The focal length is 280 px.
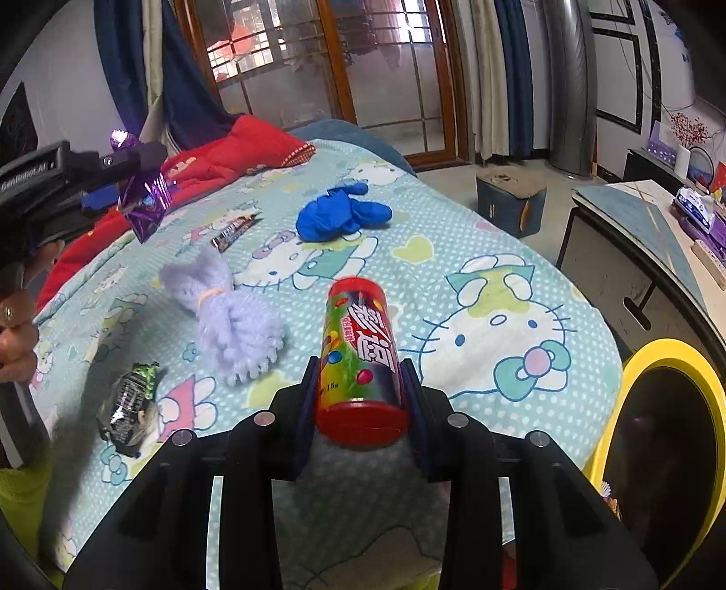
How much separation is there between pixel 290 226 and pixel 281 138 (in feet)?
0.862

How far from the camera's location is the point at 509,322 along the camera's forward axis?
144mm

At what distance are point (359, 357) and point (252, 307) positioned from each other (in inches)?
3.66

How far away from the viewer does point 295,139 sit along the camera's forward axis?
431 mm

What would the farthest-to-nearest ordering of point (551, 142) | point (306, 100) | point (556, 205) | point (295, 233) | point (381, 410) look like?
point (551, 142), point (306, 100), point (556, 205), point (295, 233), point (381, 410)

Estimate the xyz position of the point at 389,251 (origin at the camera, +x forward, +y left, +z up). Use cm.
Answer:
(21.8, -2.3, 3.7)

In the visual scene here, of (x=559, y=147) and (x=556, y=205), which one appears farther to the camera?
(x=559, y=147)

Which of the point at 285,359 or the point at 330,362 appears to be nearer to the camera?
the point at 330,362

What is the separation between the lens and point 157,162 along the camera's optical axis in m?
0.115

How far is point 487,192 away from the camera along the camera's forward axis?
41.62 inches

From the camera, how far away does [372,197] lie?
295mm

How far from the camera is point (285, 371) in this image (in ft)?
0.501

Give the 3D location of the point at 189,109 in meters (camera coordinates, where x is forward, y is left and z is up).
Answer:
(0.982, 0.879, 0.967)

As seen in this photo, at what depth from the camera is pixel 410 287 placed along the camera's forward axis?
186 millimetres

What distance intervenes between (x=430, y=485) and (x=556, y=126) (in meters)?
2.346

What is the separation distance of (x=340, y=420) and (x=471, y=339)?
0.089 metres

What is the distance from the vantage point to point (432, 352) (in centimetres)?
14.7

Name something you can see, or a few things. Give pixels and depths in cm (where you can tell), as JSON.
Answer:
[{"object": "red-capped candy tube", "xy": [361, 359], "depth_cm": 10.3}, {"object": "yellow-rimmed bin", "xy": [667, 363]}, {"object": "crumpled black-and-green wrapper", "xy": [132, 409]}, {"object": "blue glove", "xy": [340, 213], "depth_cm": 23.5}]
